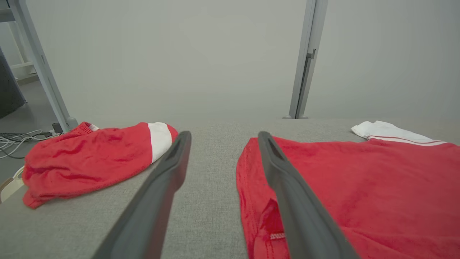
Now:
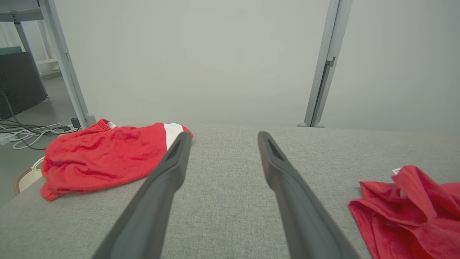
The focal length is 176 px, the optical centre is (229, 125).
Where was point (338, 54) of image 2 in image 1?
[318, 47]
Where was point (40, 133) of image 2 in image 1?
[20, 141]
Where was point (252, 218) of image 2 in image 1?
[239, 209]
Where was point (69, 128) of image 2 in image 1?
[50, 134]
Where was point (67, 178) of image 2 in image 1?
[49, 184]
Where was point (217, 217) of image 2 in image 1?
[205, 211]
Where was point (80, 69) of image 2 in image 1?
[57, 71]
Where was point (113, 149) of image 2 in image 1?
[96, 152]
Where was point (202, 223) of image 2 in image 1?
[190, 218]
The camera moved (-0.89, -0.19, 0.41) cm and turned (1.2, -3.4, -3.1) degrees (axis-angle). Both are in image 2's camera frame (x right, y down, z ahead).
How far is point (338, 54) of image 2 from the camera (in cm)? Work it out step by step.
In image 1: (318, 47)
Lens distortion: small
Corrected for the turn = (318, 47) rotated by (-1.2, 3.4, 3.1) degrees = (335, 54)
Parallax in x = 335 - 338 = -3 px, too small to triangulate
Depth ≈ 60.7 cm
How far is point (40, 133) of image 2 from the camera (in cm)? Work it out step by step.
In image 1: (20, 141)
Lens distortion: too large to triangulate
Depth ≈ 108.0 cm
